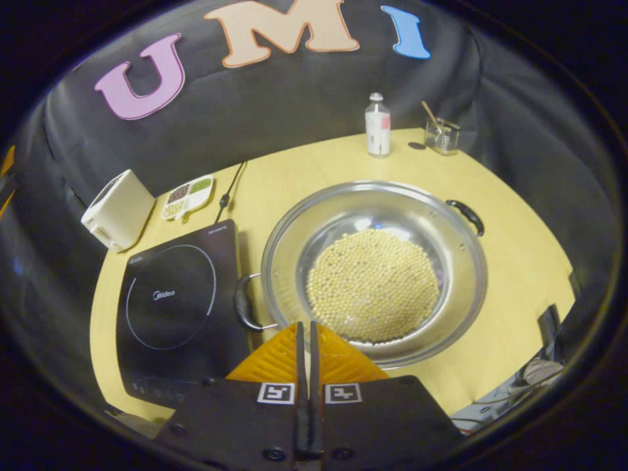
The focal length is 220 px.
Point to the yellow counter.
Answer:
[514,242]

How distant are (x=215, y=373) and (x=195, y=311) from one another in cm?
9.9

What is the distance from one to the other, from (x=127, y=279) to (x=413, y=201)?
1.689ft

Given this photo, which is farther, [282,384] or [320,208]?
[320,208]

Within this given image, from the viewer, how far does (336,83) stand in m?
0.44

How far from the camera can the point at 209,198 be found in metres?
0.48

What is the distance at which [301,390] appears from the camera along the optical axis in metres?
0.07

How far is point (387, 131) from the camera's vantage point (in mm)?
432

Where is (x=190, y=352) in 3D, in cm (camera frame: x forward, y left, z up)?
(18.9, 15.2, -16.4)

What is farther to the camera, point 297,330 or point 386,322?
point 386,322

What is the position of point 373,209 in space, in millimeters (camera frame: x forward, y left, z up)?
(321, -94, 46)

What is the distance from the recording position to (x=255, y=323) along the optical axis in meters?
0.23

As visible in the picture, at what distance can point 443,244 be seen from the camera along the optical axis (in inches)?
10.55

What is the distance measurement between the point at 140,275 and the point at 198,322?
0.17 meters

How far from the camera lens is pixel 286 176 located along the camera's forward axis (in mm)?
494

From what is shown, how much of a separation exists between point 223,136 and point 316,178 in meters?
0.31

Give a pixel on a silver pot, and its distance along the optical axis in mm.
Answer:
(462, 261), 234 mm

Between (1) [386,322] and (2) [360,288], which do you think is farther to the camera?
(2) [360,288]

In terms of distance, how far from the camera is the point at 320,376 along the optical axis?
0.261ft

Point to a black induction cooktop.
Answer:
(174, 307)

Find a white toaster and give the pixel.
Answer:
[116, 209]
